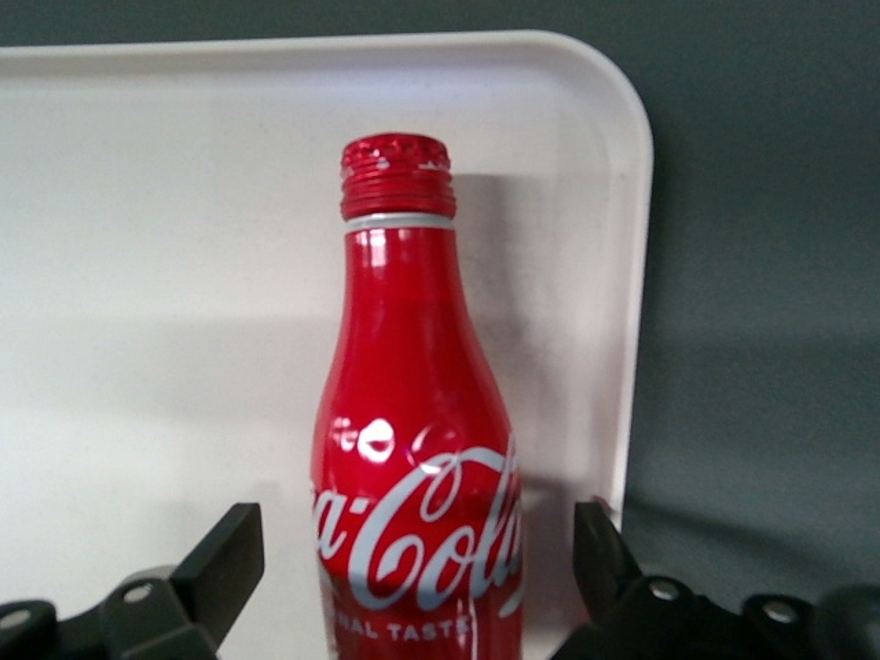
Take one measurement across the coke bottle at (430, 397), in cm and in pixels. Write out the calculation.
True span ~ 4.5 cm
Opposite edges: (322, 401), (499, 395)
Span in the image = sqrt((499 - 322)**2 + (401 - 395)**2) = 177 px
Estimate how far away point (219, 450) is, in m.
0.18
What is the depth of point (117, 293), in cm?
19.0
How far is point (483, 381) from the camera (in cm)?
13.2
